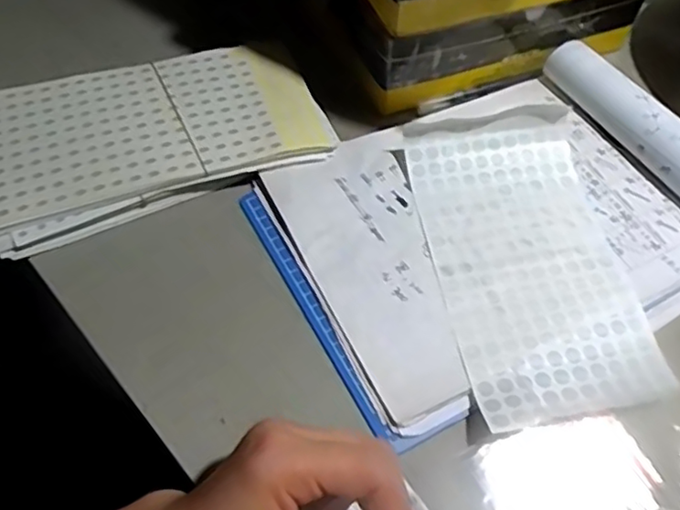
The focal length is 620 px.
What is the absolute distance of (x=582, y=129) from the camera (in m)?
0.480

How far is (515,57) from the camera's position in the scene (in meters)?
0.504

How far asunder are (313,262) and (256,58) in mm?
187

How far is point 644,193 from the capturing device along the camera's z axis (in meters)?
0.446

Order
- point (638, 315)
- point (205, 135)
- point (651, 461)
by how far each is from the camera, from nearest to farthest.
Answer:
point (651, 461), point (638, 315), point (205, 135)

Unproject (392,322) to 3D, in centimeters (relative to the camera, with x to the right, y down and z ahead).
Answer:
(3.3, 4.2, 38.7)

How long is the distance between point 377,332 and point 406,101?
204 mm

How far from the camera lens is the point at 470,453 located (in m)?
0.349

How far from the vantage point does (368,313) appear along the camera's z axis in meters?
0.390

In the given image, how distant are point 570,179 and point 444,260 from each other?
122mm

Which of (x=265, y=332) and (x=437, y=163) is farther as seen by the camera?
(x=437, y=163)

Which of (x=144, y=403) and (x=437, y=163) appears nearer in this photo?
(x=144, y=403)

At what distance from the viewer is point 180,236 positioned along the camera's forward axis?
0.423m

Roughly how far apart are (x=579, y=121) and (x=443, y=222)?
15.4 cm

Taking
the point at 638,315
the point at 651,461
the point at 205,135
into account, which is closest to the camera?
the point at 651,461

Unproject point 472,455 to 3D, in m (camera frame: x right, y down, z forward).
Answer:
(0.075, 0.113, 0.348)

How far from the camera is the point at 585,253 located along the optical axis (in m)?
0.415

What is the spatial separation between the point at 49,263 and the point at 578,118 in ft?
1.312

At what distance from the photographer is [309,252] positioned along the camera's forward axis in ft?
1.363

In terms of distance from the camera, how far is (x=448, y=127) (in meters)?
0.450

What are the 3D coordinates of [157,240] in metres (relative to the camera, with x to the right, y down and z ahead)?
(-0.121, -0.009, 0.419)

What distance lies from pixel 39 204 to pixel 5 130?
0.243 feet

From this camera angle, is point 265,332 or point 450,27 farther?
point 450,27
